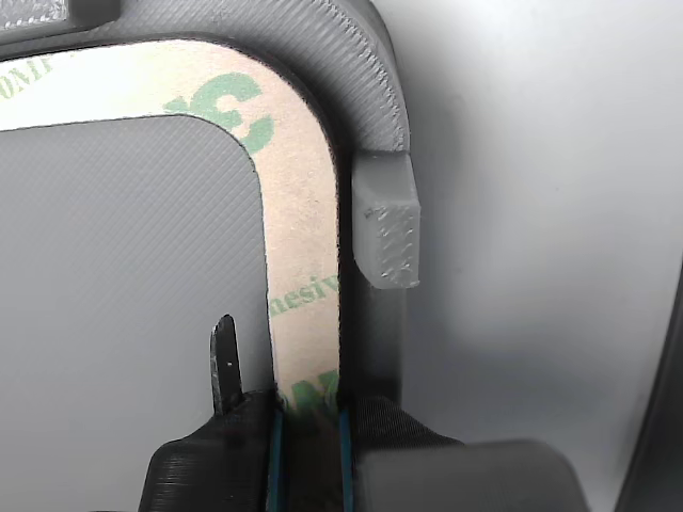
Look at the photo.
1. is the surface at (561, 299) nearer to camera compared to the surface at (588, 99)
No
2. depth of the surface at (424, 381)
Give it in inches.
7.6 in
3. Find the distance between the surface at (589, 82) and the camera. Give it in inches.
6.1 in
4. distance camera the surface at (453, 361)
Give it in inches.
7.5 in
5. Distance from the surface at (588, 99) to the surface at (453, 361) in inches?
3.0 in
